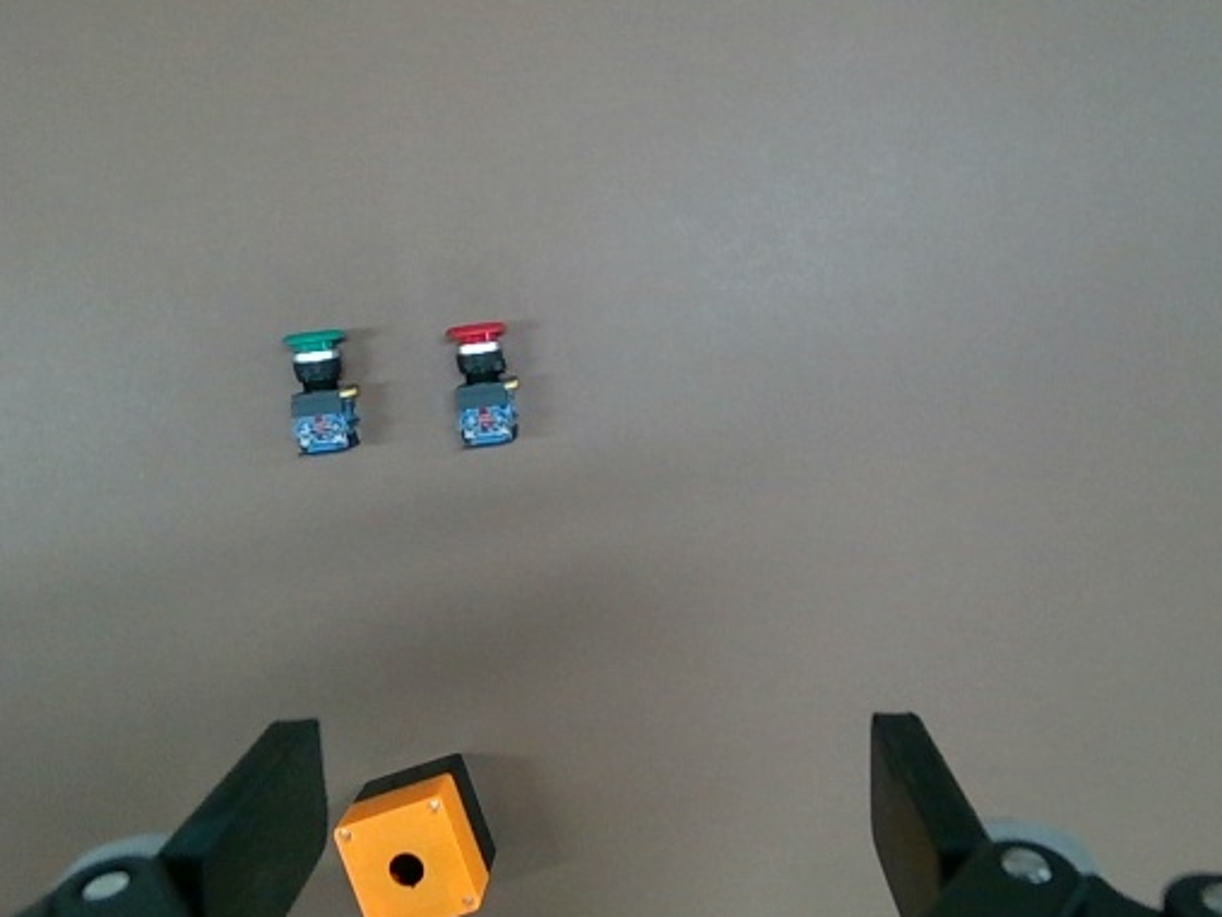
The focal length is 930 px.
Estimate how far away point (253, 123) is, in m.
0.611
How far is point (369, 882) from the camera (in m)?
0.575
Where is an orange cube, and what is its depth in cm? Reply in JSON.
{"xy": [414, 848], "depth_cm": 57.4}
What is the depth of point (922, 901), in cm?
11.9
